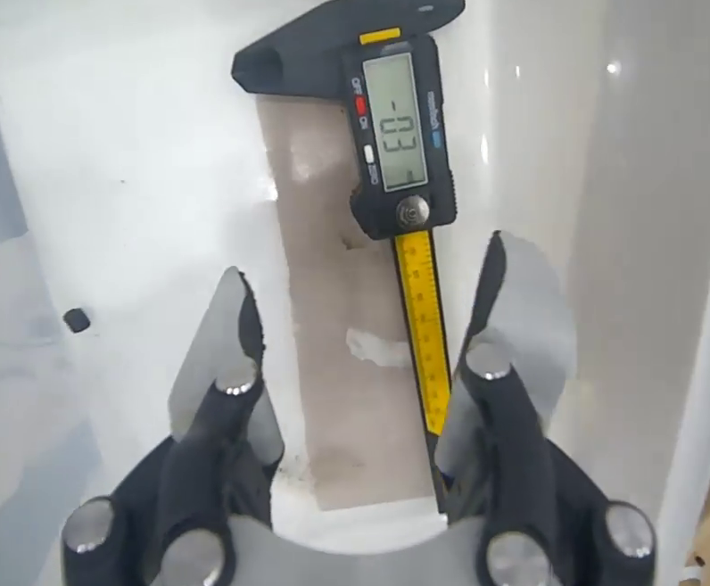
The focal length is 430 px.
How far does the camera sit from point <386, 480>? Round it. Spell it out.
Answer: Twenty-two centimetres.
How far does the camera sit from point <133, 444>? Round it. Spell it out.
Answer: Twenty centimetres.
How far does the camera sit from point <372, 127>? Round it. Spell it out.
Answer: Thirteen centimetres.
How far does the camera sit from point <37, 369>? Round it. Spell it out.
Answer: Eighteen centimetres.
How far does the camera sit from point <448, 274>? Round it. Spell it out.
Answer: Seventeen centimetres.
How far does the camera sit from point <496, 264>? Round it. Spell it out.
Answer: Ten centimetres.
